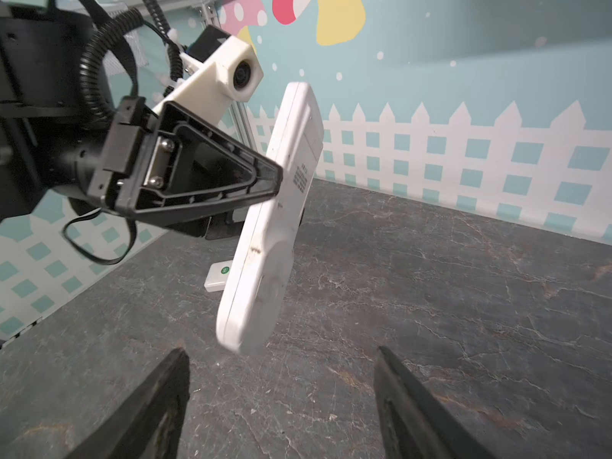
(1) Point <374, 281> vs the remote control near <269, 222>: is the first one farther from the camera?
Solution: yes
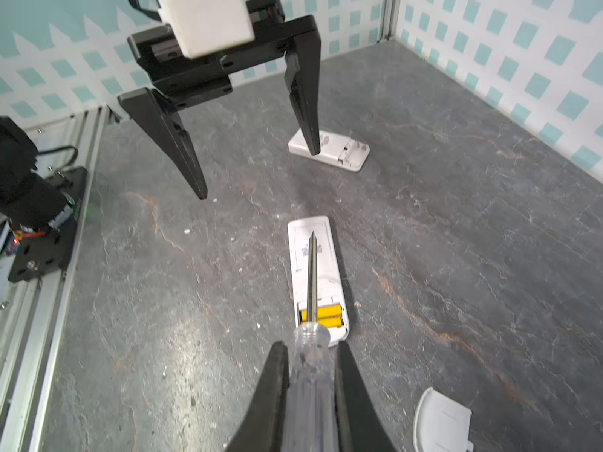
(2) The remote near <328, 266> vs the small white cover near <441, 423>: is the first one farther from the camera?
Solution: yes
